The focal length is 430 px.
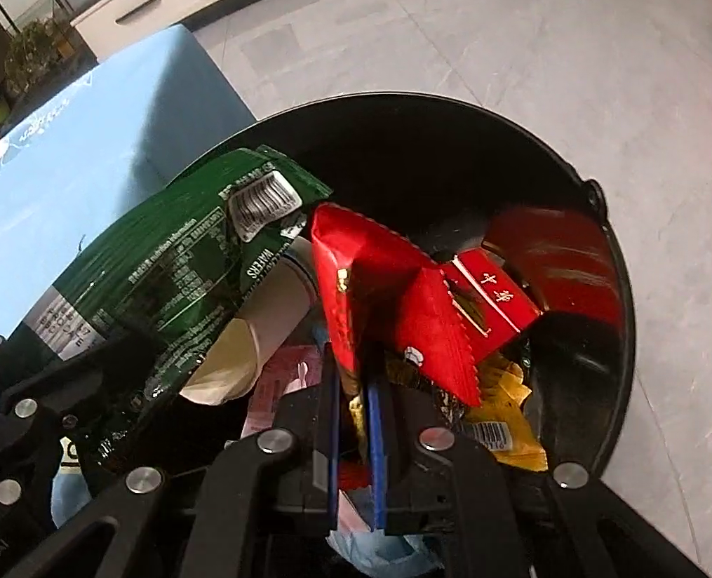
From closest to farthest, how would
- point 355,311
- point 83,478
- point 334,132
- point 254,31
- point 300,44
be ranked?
point 355,311, point 83,478, point 334,132, point 300,44, point 254,31

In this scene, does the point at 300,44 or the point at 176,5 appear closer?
the point at 300,44

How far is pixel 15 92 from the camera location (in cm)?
143.6

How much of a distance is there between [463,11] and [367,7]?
12.85 inches

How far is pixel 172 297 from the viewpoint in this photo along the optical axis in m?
0.128

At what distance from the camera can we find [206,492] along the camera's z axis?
0.215 ft

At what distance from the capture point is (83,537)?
2.00 inches

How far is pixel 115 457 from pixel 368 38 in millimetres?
1174

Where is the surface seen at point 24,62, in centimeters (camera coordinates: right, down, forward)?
(-156.2, -100.4, 136.3)

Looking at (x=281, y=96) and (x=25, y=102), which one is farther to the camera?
(x=25, y=102)

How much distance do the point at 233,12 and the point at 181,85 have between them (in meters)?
1.540

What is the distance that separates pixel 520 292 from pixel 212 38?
1635 mm

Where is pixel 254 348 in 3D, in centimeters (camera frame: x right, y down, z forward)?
(-3.8, 2.3, 16.1)

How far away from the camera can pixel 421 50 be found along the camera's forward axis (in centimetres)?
92.7

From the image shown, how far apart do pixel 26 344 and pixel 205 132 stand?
301 mm

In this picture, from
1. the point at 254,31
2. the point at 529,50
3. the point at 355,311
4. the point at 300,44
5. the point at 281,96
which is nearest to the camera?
the point at 355,311

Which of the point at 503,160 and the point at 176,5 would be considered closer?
the point at 503,160

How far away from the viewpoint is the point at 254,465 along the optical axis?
0.239ft

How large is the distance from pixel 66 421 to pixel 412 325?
0.098 m

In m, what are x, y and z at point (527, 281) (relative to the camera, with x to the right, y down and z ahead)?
(0.094, -0.003, 0.225)

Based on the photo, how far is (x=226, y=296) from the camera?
13.8cm

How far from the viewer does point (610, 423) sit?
0.094 meters

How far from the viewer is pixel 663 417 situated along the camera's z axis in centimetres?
41.9
